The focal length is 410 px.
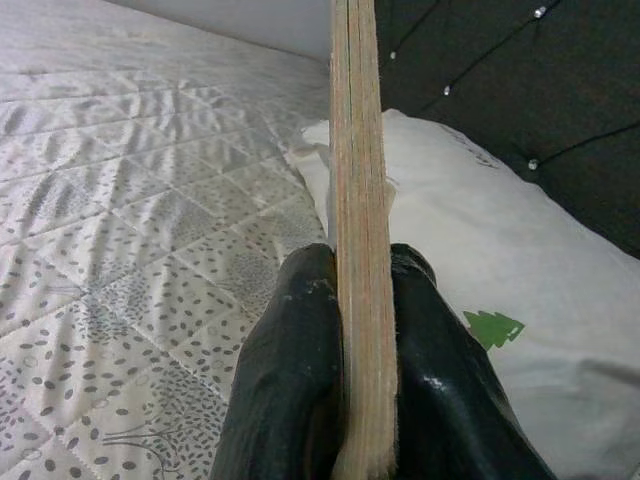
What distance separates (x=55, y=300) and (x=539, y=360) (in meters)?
0.427

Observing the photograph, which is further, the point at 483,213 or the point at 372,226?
the point at 483,213

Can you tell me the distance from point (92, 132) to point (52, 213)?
20.7 centimetres

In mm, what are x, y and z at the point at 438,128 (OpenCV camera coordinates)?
(174, -168, 616)

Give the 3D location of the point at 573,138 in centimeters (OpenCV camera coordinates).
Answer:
(35.5, -14.4, 57.7)

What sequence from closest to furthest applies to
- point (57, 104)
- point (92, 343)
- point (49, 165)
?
1. point (92, 343)
2. point (49, 165)
3. point (57, 104)

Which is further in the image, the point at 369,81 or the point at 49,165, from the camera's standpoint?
the point at 49,165

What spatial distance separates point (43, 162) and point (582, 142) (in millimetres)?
722

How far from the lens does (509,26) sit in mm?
700

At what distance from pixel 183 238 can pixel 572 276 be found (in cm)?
42.4

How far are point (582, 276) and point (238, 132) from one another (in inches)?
24.13

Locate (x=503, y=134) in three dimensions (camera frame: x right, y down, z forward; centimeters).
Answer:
(30.5, -17.9, 69.0)

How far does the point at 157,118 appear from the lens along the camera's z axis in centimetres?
71.3

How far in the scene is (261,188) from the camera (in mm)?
649

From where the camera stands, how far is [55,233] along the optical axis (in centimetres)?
43.7

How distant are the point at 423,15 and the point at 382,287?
3.358 feet

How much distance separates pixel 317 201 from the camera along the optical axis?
618 mm

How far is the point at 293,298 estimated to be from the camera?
0.230 ft

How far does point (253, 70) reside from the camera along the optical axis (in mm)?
1097

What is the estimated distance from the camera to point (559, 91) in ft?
1.977

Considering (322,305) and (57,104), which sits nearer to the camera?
(322,305)

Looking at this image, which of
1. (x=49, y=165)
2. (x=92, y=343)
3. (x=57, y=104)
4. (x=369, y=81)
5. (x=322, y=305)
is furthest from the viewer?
(x=57, y=104)

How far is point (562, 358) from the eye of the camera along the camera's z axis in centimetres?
32.9
